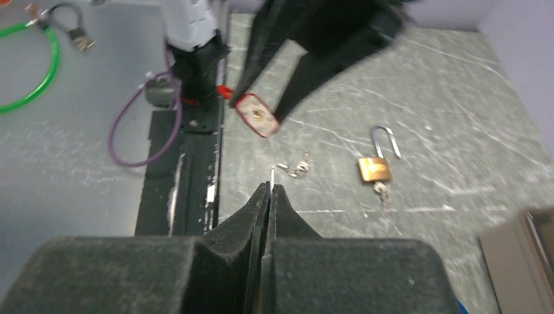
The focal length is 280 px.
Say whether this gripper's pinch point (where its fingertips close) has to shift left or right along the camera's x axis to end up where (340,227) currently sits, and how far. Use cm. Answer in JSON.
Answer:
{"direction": "right", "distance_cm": 10.5}

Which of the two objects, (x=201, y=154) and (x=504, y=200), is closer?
(x=201, y=154)

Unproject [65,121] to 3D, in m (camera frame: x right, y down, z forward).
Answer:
(-0.392, -0.062, 0.508)

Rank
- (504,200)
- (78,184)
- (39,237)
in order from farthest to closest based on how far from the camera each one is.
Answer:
1. (504,200)
2. (78,184)
3. (39,237)

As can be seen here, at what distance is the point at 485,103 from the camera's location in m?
0.67

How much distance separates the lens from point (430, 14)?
30.54 inches

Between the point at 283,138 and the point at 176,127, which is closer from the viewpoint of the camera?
the point at 176,127

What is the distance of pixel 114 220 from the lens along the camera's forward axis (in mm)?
443

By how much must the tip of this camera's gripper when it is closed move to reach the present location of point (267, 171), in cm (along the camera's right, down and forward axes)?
(-2.1, 0.9, 36.9)

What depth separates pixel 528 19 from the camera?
2.210 feet

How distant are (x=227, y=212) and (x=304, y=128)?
0.731 feet

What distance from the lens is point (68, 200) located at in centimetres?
44.8

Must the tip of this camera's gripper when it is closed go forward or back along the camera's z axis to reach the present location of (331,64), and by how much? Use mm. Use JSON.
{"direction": "forward", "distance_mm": 46}

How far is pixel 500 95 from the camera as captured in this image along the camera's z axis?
2.240 feet

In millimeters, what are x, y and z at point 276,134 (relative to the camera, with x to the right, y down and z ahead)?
(-11, -42, 555)

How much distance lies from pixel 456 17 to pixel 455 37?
7.1 centimetres

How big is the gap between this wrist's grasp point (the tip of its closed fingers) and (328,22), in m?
0.12

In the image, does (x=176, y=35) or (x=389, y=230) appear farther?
(x=389, y=230)

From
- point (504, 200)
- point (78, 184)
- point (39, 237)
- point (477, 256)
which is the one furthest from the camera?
point (504, 200)

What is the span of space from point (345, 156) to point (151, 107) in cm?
38.7

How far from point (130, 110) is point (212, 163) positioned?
19.3 centimetres

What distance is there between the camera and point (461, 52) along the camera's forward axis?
0.74 m

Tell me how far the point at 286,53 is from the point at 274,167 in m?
0.29

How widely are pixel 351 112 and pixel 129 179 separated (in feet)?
1.45

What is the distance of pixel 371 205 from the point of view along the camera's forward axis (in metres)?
0.51

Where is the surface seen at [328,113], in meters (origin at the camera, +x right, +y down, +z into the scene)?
(0.097, -0.088, 0.594)

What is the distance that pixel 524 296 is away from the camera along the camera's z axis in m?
0.41
